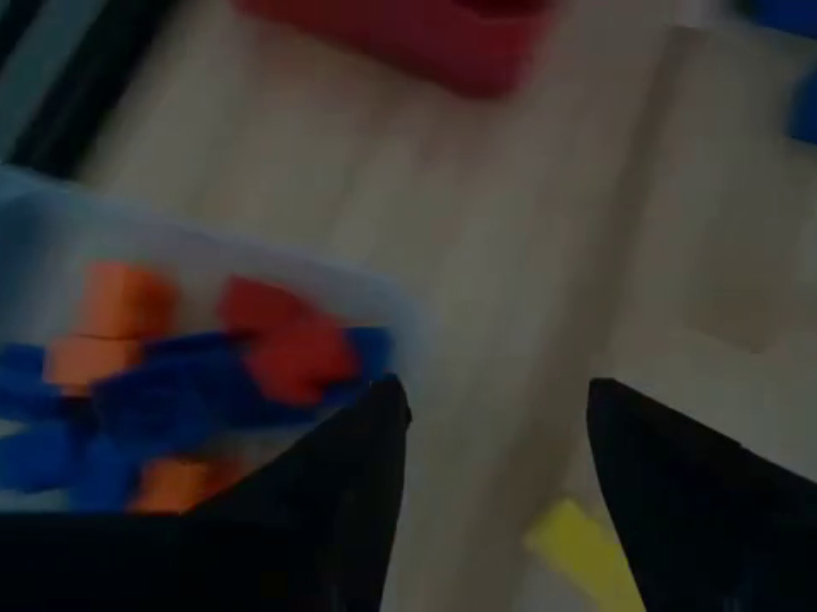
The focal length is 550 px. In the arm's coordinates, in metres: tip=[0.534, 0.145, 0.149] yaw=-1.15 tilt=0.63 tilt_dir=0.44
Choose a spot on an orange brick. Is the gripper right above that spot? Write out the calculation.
Orange brick: pixel (85, 359)
Going straight down, the gripper lands at: (485, 442)
Gap right in the image ≈ -0.159 m
Gap up in the image ≈ 0.031 m
Image right, in the arm's axes = (cos(yaw), sin(yaw)) = (cos(-1.15), sin(-1.15)) = (0.408, -0.913)
Image up, in the arm's axes = (-sin(yaw), cos(yaw)) = (0.913, 0.408)
Move = gap right × image right + gap up × image up = -0.159 × (0.408, -0.913) + 0.031 × (0.913, 0.408) = (-0.037, 0.158) m
New position = tip + move = (0.534, 0.145) + (-0.037, 0.158) = (0.497, 0.303) m
Distance to move = √((-0.037)² + 0.158²) = 0.162 m
Lined up (within 0.02 m)? 0.162 ≥ 0.02, so no
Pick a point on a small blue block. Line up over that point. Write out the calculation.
Small blue block: pixel (104, 485)
Going straight down, the gripper lands at: (485, 442)
Gap right in the image ≈ -0.148 m
Gap up in the image ≈ -0.017 m
Image right, in the arm's axes = (cos(yaw), sin(yaw)) = (cos(-1.15), sin(-1.15)) = (0.408, -0.913)
Image up, in the arm's axes = (-sin(yaw), cos(yaw)) = (0.913, 0.408)
Move = gap right × image right + gap up × image up = -0.148 × (0.408, -0.913) + (-0.017) × (0.913, 0.408) = (-0.076, 0.128) m
New position = tip + move = (0.534, 0.145) + (-0.076, 0.128) = (0.458, 0.273) m
Distance to move = √((-0.076)² + 0.128²) = 0.149 m
Lined up already (within 0.02 m)? 0.149 ≥ 0.02, so no
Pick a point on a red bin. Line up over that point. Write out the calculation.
Red bin: pixel (460, 41)
Going straight down, the gripper lands at: (485, 442)
Gap right in the image ≈ -0.009 m
Gap up in the image ≈ 0.166 m
Image right, in the arm's axes = (cos(yaw), sin(yaw)) = (cos(-1.15), sin(-1.15)) = (0.408, -0.913)
Image up, in the arm's axes = (-sin(yaw), cos(yaw)) = (0.913, 0.408)
Move = gap right × image right + gap up × image up = -0.009 × (0.408, -0.913) + 0.166 × (0.913, 0.408) = (0.148, 0.076) m
New position = tip + move = (0.534, 0.145) + (0.148, 0.076) = (0.682, 0.221) m
Distance to move = √(0.148² + 0.076²) = 0.166 m
Lined up already (within 0.02 m)? 0.166 ≥ 0.02, so no
